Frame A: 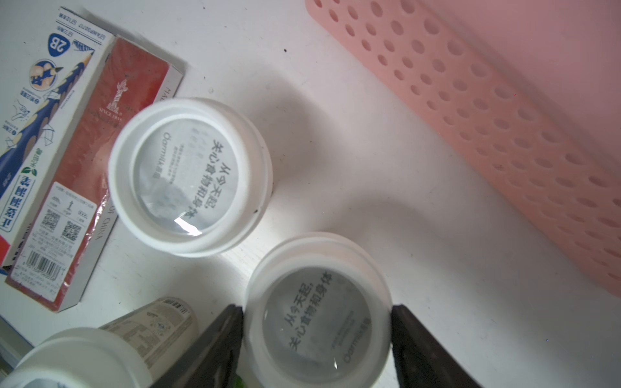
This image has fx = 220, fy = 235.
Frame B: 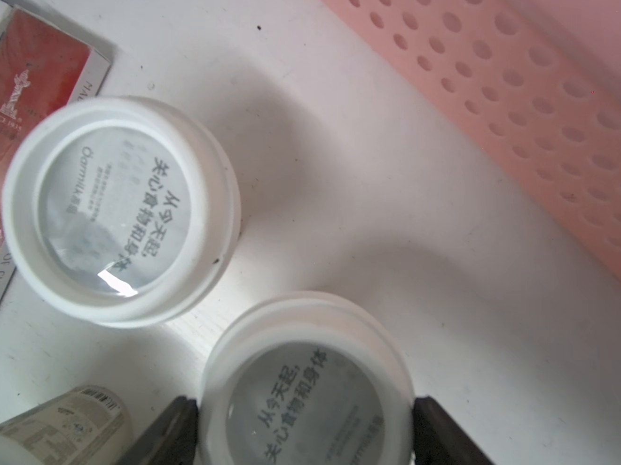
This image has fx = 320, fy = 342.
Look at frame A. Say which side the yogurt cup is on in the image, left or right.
Left.
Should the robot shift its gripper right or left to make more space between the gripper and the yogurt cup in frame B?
Right.
